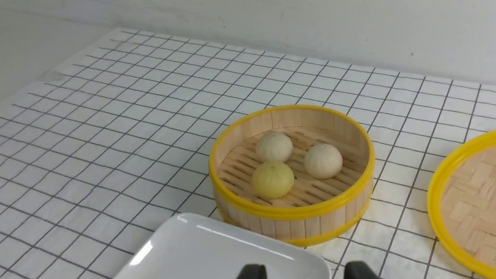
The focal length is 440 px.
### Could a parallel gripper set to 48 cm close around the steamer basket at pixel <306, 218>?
yes

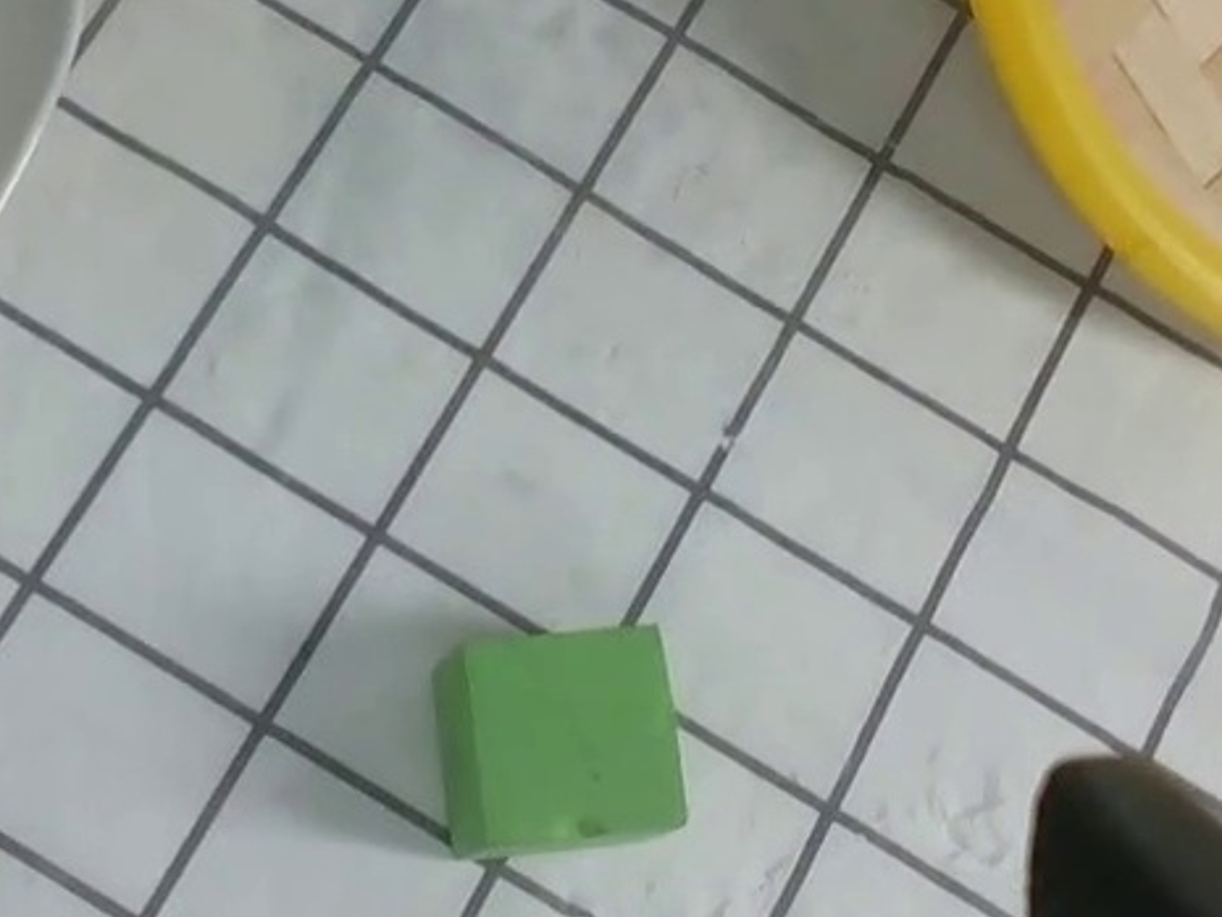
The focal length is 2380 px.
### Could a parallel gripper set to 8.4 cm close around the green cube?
yes

